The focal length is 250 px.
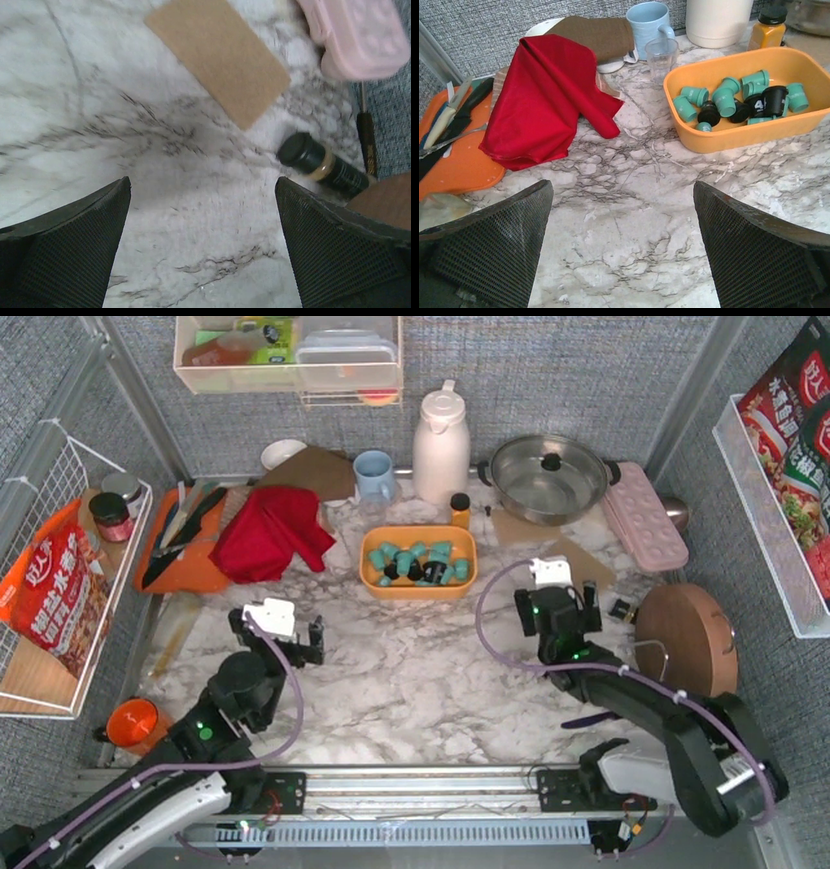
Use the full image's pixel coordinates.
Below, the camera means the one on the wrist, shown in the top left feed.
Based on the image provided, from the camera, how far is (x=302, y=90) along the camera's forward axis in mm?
306

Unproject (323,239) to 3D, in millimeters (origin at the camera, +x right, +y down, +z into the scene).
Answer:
(41, 29, 88)

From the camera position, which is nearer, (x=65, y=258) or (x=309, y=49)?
(x=65, y=258)

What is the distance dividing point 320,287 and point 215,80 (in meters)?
0.21

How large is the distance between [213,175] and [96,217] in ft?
0.47

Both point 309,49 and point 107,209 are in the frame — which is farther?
point 309,49

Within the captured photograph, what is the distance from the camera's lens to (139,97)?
22.9 cm

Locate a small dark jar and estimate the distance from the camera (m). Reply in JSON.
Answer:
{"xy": [321, 163], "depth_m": 0.247}

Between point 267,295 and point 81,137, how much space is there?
217 mm

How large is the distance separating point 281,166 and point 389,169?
201 mm

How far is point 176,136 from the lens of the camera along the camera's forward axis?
0.768 feet

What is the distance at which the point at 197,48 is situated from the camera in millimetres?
256

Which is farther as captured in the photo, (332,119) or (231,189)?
(332,119)

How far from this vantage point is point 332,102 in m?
0.32

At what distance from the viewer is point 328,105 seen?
1.046ft

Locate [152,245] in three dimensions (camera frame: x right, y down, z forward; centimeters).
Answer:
(-4.5, 7.5, 20.6)

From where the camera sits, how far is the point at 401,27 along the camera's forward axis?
1.009 feet

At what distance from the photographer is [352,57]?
0.896 ft
